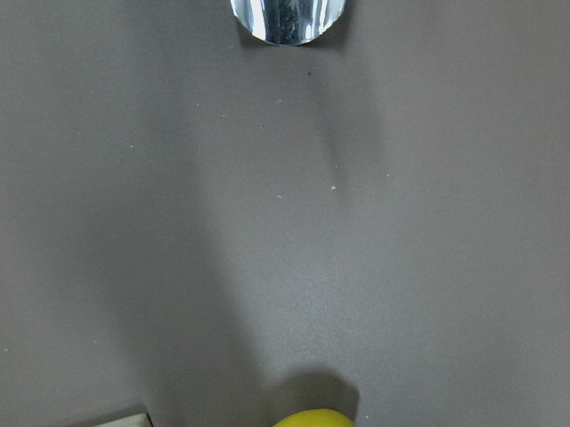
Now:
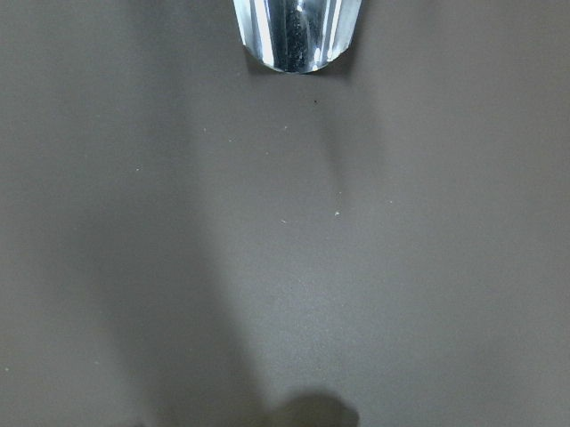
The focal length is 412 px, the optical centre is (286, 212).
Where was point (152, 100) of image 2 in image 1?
[145, 75]
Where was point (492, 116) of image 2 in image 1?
[490, 85]
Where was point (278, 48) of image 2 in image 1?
[270, 20]
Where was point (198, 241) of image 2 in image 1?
[194, 218]
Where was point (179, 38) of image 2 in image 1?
[170, 12]
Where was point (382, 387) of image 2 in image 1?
[382, 363]
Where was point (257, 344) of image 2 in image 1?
[256, 322]
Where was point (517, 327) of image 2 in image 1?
[518, 301]
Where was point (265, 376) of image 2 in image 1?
[265, 354]
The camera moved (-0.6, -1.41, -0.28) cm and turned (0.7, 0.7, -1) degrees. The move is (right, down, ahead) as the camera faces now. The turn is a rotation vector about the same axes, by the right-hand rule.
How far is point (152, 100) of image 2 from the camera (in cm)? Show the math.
In image 1: (145, 75)
Lens distortion: small
With the camera's turn undone = (145, 75) rotated by (-0.7, -0.7, 1) degrees = (142, 78)
Shift in y = 78 - 100 = -22 px
Pixels from centre = 78 - 212 = -134 px
Depth = (focal length * move down - pixels from centre * move ahead) / shift = (412 * (-1.41) - (-134) * (-0.28)) / (-22) = (-580.92 - 37.52) / (-22) = -618.44 / (-22) = 28.1 cm
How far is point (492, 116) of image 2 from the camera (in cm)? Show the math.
In image 1: (490, 85)
Lens distortion: small
With the camera's turn undone = (490, 85) rotated by (-0.7, -0.7, 1) degrees = (485, 95)
Shift in y = 95 - 116 = -21 px
Pixels from centre = 95 - 212 = -117 px
Depth = (focal length * move down - pixels from centre * move ahead) / shift = (412 * (-1.41) - (-117) * (-0.28)) / (-21) = (-580.92 - 32.76) / (-21) = -613.68 / (-21) = 29.2 cm
